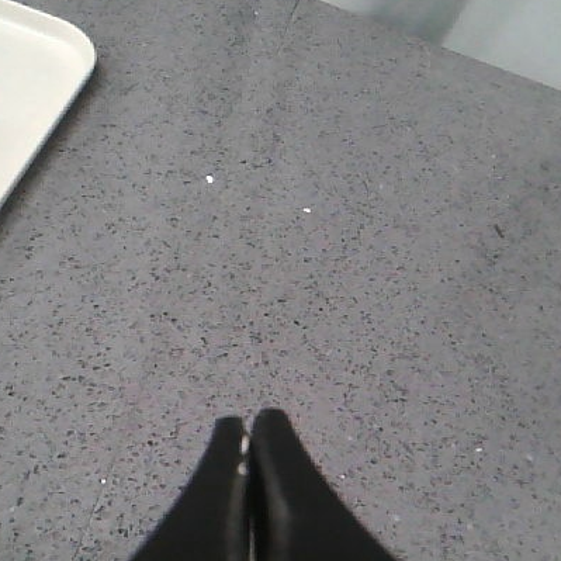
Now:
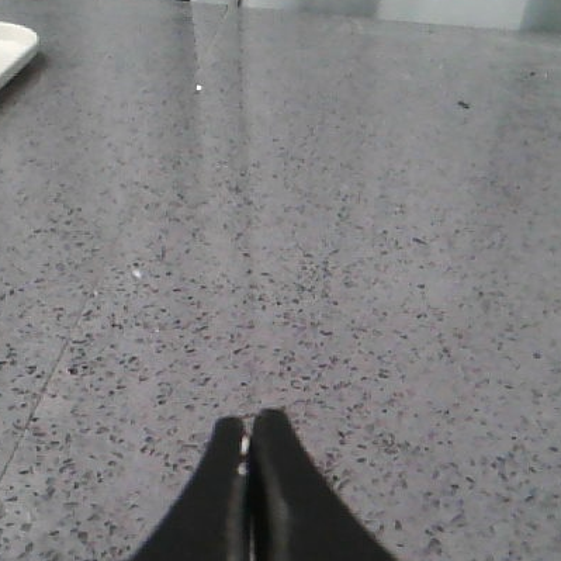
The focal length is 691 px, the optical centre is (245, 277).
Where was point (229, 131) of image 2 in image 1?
[267, 239]
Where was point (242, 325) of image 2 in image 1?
hidden
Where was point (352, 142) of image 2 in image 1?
[380, 279]
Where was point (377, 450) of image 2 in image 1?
out of view
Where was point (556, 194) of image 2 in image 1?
[547, 396]
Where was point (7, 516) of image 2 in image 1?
out of view
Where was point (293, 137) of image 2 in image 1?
[326, 259]
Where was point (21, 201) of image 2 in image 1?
[58, 328]
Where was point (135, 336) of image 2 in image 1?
hidden
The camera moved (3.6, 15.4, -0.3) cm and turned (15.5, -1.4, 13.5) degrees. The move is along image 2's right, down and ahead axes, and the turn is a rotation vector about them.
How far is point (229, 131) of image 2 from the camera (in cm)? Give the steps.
In image 1: (267, 239)
Lens distortion: small
With the camera's turn undone = (267, 239) rotated by (-15.5, 1.4, -13.5) degrees = (297, 420)
Parallax in y = 420 − 131 = 289 px
Pixels from centre = 420 − 277 = 143 px
Depth = (focal length × move down − pixels from centre × move ahead) ÷ parallax = (691 × 15.4 − 143 × (-0.3)) ÷ 289 = (10641.4 − (-42.9)) ÷ 289 = 10684.3 ÷ 289 = 37.0 cm
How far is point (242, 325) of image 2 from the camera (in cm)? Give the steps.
In image 1: hidden, so can't triangulate
Depth by eye ≈ 23.7 cm
